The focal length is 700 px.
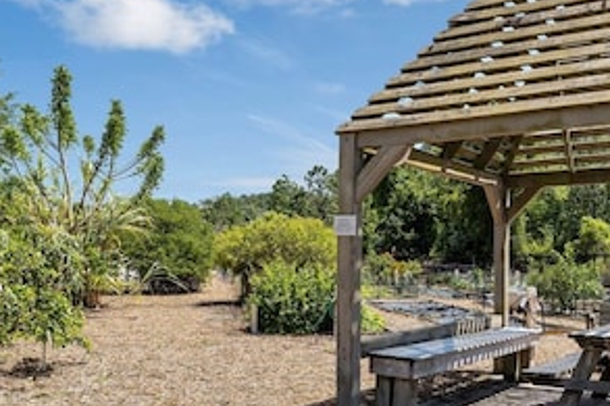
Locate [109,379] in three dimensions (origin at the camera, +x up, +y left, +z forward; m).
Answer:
(-1.97, 2.15, 7.75)

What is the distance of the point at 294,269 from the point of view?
14018 millimetres

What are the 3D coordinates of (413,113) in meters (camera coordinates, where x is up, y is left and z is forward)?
(0.74, -0.92, 5.92)

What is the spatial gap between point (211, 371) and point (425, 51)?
4525 millimetres

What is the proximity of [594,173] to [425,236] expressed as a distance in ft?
91.8

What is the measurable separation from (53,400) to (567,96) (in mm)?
5313

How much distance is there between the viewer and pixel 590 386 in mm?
5704

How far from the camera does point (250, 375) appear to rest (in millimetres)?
8187

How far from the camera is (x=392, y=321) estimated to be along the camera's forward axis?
540 inches

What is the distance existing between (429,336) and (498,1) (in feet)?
10.6

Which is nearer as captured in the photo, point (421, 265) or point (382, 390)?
point (382, 390)

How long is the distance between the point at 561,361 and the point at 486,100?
308 cm

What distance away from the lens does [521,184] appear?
873 cm

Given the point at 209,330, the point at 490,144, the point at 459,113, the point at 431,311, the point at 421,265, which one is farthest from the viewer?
the point at 421,265

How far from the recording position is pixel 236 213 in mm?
53644

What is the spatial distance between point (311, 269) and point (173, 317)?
9.66ft

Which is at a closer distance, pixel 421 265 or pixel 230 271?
pixel 230 271

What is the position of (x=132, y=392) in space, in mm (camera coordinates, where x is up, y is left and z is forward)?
(-1933, 1744, 7093)

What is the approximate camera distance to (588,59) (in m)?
5.36

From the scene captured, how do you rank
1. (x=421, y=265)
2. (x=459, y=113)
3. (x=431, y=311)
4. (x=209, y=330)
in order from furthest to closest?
(x=421, y=265) → (x=431, y=311) → (x=209, y=330) → (x=459, y=113)

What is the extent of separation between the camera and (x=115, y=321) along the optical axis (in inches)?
529

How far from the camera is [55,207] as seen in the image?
16069mm

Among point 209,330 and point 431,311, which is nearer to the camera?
point 209,330
